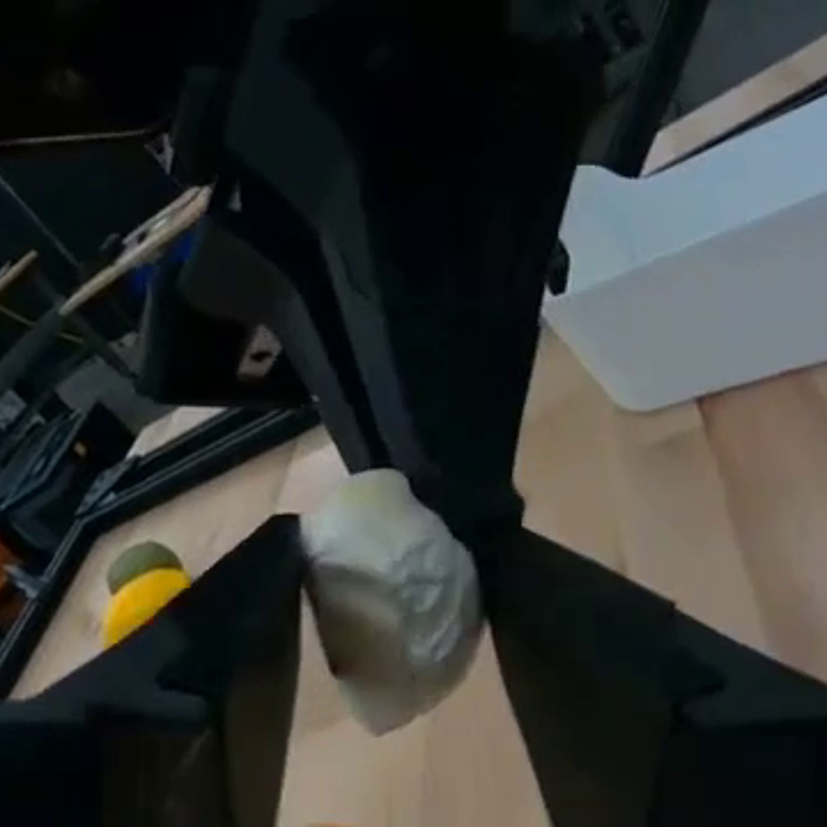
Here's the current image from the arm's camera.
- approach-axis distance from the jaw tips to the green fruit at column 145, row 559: 34 cm
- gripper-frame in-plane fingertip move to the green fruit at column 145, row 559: 14 cm left, then 20 cm down
